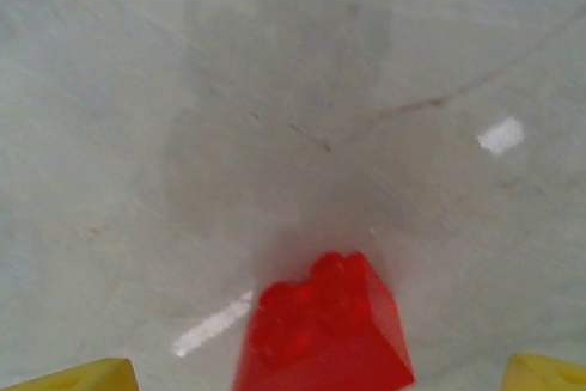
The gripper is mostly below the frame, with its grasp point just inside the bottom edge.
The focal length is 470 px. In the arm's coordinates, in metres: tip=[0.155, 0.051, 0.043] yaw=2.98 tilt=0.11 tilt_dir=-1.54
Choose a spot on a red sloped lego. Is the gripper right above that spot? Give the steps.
Red sloped lego: at (318, 352)
Where the gripper would land: (318, 358)
Error right in the image: about 0.001 m
Error up in the image: about 0.001 m
Image right, in the arm's axes = (cos(yaw), sin(yaw)) = (cos(2.98), sin(2.98)) = (-0.987, 0.161)
Image up, in the arm's axes = (-sin(yaw), cos(yaw)) = (-0.161, -0.987)
Move = error right * image right + error up * image up = 0.001 * (-0.987, 0.161) + 0.001 * (-0.161, -0.987) = (-0.001, -0.001) m
New position = tip + move = (0.155, 0.051) + (-0.001, -0.001) = (0.154, 0.050) m
Length of the move = sqrt((-0.001)^2 + (-0.001)^2) = 0.001 m
Lined up (within 0.02 m)? 0.001 < 0.02, so yes
